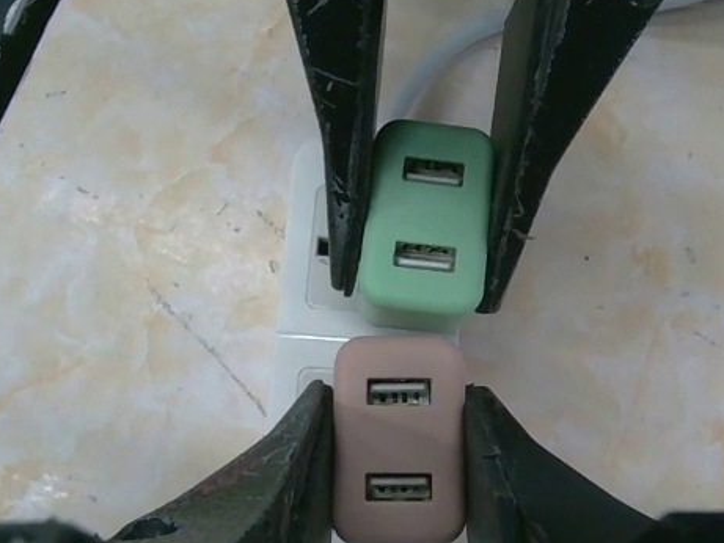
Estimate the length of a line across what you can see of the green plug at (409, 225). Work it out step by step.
Actual size ≈ 2.5 cm
Edges: (366, 220), (486, 234)
Apparent size = √((486 - 366)² + (234 - 220)²) = 121 px
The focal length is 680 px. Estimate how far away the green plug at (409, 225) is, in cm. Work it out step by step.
Distance from the camera = focal length · actual size / apparent size = 680 · 2.5 / 121 = 14.0 cm
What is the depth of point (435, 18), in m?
0.227
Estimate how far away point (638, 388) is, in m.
0.222
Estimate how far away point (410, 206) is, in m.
0.138
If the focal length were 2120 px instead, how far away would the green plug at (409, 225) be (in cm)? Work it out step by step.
Distance from the camera = focal length · actual size / apparent size = 2120 · 2.5 / 121 = 43.8 cm
